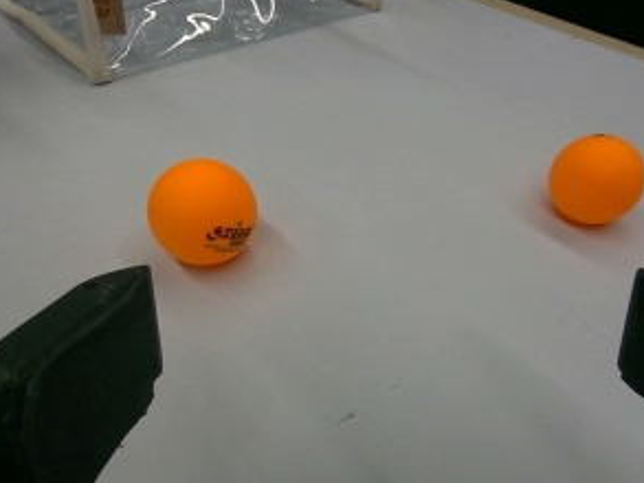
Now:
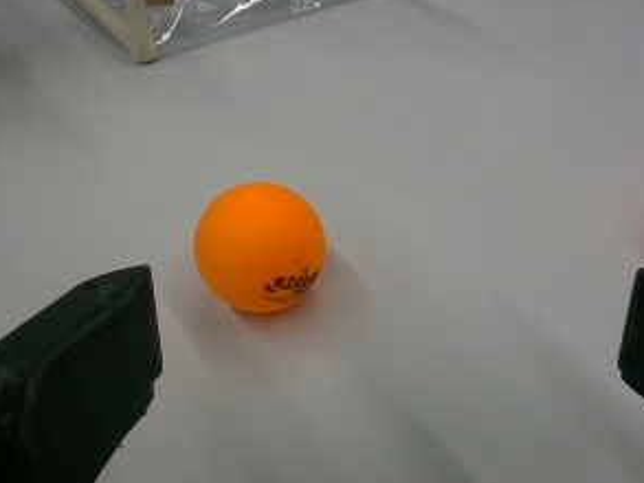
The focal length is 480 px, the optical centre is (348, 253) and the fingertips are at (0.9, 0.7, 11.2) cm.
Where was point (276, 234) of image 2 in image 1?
[215, 195]
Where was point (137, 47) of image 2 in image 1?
[92, 70]
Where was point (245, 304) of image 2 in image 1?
[189, 255]
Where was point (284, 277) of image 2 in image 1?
[222, 227]
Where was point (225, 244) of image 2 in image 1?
[171, 206]
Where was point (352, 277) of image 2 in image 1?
[282, 240]
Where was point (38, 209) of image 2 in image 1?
[6, 200]
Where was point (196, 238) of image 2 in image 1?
[149, 205]
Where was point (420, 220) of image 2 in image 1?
[340, 198]
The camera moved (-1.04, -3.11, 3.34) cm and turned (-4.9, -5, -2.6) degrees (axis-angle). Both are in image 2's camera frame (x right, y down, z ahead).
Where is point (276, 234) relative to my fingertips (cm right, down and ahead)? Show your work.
Same point in image 1: (215, 195)
Lens distortion: small
Without the rotation = (215, 195) rotated by (4.9, 5, 2.6) degrees = (261, 149)
Parallax in y = 149 - 234 = -85 px
Pixels from centre = 149 - 253 = -104 px
Depth = (focal length * move down - pixels from centre * move ahead) / parallax = (480 * (-3.11) - (-104) * 3.34) / (-85) = (-1492.8 - (-347.36)) / (-85) = -1145.44 / (-85) = 13.5 cm
Right of the camera = (x - centre x) * depth / focal length = (276 - 348) * 13.5 / 480 = -2.0 cm
Down from the camera = (y - centre y) * depth / focal length = (234 - 253) * 13.5 / 480 = -0.5 cm
Offset = (right, down, depth) - fingertips = (-2.0, -0.5, 13.5) - (0.9, 0.7, 11.2) = (-2.9, -1.2, 2.3) cm
Between the fingers? no
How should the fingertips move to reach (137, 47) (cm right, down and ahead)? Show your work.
Same point in image 1: (92, 70)
Lens distortion: small
Without the rotation = (92, 70) rotated by (4.9, 5, 2.6) degrees = (144, 19)
Parallax in y = 19 - 47 = -28 px
Pixels from centre = 19 - 253 = -234 px
Depth = (focal length * move down - pixels from centre * move ahead) / parallax = (480 * (-3.11) - (-234) * 3.34) / (-28) = (-1492.8 - (-781.56)) / (-28) = -711.24 / (-28) = 25.4 cm
Right of the camera ~ -11.3 cm
Down from the camera ~ -11.0 cm
Offset = (right, down, depth) - fingertips = (-11.3, -11.0, 25.4) - (0.9, 0.7, 11.2) = (-12.2, -11.7, 14.2) cm
Between the fingers? no
